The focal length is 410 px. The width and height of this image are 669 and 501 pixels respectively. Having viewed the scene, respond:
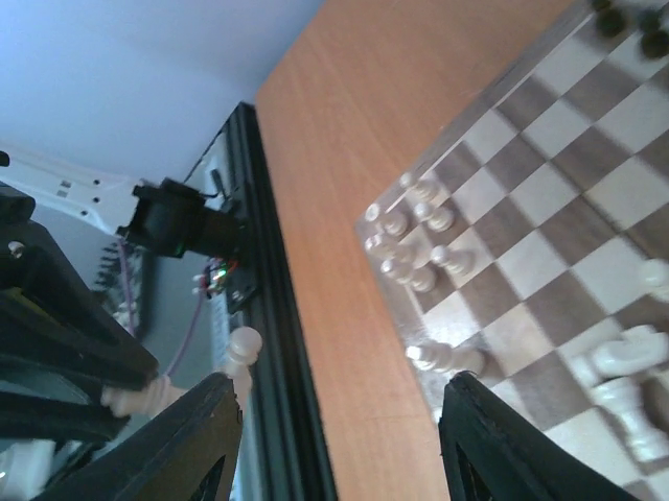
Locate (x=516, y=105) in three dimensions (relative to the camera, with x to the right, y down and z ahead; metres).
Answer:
(0.119, -0.094, 0.266)

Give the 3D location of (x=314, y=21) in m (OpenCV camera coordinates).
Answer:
(-0.031, -0.334, 0.594)

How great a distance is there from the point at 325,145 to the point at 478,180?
23.6 cm

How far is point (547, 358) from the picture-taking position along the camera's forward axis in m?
0.209

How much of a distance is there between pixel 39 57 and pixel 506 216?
0.708 m

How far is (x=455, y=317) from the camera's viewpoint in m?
0.255

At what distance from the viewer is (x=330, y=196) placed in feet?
1.420

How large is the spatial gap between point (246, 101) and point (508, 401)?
2.203 ft

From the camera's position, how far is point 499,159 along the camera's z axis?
0.264 meters

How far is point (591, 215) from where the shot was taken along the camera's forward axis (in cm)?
21.3

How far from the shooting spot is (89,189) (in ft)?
1.358

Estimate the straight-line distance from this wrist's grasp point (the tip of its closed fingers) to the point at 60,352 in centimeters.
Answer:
8.6

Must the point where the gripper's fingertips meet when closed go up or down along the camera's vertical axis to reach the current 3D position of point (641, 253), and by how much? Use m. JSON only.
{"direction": "up", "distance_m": 0.032}

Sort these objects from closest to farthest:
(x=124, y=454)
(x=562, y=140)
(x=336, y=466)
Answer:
1. (x=124, y=454)
2. (x=562, y=140)
3. (x=336, y=466)

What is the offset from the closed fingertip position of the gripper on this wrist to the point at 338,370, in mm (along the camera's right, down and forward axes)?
(2, 69, 255)

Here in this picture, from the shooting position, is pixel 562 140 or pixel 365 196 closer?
pixel 562 140

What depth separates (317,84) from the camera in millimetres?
528

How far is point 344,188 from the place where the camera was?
420 millimetres

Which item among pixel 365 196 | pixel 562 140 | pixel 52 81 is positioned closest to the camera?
pixel 562 140

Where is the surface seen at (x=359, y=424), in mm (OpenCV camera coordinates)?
(19, 136, 316)

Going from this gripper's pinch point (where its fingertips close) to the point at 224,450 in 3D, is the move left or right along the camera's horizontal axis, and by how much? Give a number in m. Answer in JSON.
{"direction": "left", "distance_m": 0.024}

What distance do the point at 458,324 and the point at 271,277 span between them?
265 mm

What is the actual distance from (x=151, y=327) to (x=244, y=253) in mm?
296

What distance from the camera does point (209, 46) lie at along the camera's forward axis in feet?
2.125

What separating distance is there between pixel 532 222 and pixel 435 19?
0.860 feet

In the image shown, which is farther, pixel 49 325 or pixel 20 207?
pixel 20 207

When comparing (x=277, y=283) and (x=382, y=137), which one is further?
(x=277, y=283)
